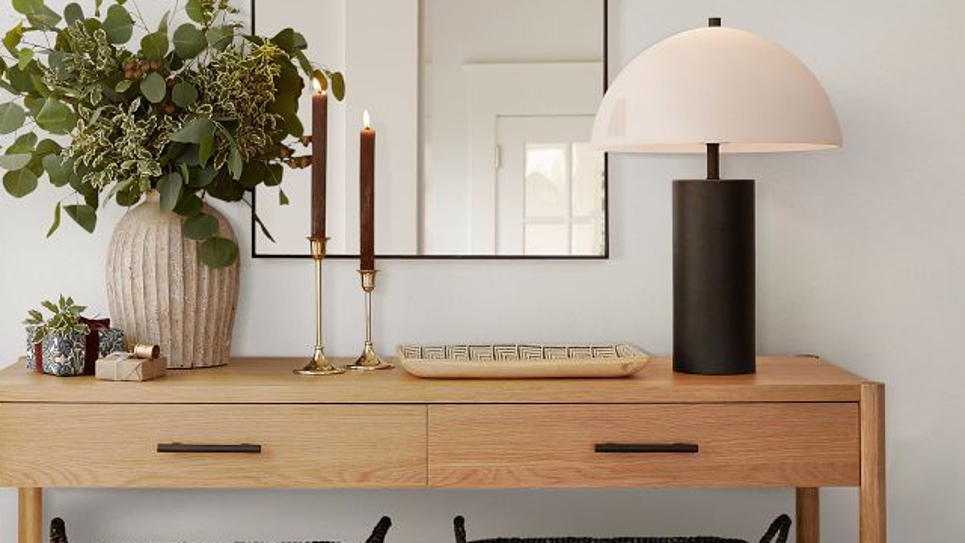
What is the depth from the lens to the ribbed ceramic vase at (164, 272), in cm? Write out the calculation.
Opposite edges: (172, 213), (172, 369)
Physical size across the line of sight ≈ 26.8 cm
Size in the image = 369 − 213 = 156 px
Focal length ≈ 1330 px
Depth = focal length × physical size ÷ size in the image = 1330 × 26.8 ÷ 156 = 228.5 cm
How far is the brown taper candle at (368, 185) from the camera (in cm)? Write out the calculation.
Opposite edges: (368, 116), (367, 273)
Physical size across the line of sight ≈ 27.7 cm
Size in the image = √((368 − 367)² + (273 − 116)²) = 157 px
Depth = focal length × physical size ÷ size in the image = 1330 × 27.7 ÷ 157 = 234.7 cm
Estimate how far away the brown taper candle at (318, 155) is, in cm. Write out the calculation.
Opposite edges: (319, 80), (318, 241)
Physical size across the line of sight ≈ 28.5 cm
Size in the image = √((319 − 318)² + (241 − 80)²) = 161 px
Depth = focal length × physical size ÷ size in the image = 1330 × 28.5 ÷ 161 = 235.4 cm
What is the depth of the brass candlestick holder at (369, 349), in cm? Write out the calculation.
Opposite edges: (361, 271), (376, 371)
Physical size across the line of sight ≈ 17.9 cm
Size in the image = √((376 − 361)² + (371 − 271)²) = 101 px
Depth = focal length × physical size ÷ size in the image = 1330 × 17.9 ÷ 101 = 235.7 cm
